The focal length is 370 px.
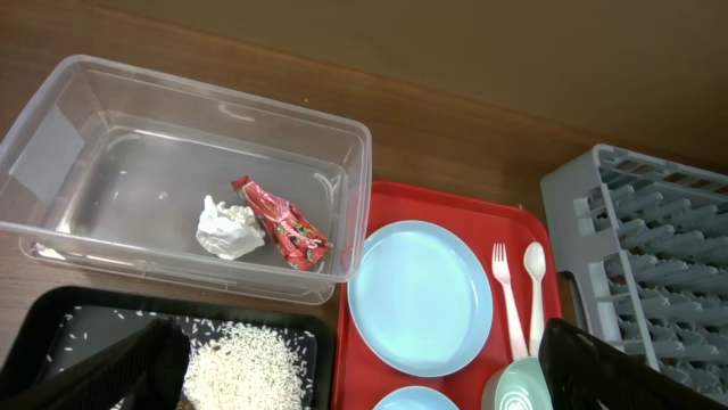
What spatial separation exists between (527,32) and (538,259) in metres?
0.320

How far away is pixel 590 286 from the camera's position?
479 mm

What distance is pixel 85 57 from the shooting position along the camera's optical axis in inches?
14.21

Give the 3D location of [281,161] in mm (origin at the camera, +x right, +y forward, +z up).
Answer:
(-110, 483, 59)

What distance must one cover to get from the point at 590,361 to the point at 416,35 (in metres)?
0.537

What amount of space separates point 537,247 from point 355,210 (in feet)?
0.975

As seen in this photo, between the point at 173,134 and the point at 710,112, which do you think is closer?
the point at 173,134

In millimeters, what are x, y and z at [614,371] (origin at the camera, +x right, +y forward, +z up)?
(46, 67, -31)

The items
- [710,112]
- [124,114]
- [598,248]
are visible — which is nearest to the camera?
[124,114]

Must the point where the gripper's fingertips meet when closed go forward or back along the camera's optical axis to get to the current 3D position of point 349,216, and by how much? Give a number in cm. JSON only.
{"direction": "forward", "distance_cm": 30.5}

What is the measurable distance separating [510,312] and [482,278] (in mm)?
56

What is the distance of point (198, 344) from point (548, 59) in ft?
1.983

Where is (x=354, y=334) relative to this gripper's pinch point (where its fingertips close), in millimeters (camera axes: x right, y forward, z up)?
(-12, 322, -111)

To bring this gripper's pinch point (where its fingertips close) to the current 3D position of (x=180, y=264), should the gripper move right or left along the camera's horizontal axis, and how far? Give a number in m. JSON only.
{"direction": "left", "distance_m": 0.182}

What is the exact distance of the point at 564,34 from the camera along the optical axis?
51.5cm

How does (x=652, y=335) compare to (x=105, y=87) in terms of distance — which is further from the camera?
(x=652, y=335)

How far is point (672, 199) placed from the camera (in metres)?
0.618

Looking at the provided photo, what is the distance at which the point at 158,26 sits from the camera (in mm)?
531

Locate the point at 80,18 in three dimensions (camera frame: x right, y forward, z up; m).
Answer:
(-0.392, 0.501, 0.257)

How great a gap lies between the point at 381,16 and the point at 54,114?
1.306ft

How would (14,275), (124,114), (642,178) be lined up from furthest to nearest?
(642,178) → (124,114) → (14,275)

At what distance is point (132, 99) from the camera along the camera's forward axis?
0.403m

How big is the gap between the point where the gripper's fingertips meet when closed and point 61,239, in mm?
309

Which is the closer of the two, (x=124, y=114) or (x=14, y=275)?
(x=14, y=275)

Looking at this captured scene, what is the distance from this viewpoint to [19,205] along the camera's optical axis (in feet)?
1.067

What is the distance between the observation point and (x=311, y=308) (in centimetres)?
41.6

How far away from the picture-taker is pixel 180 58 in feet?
1.700
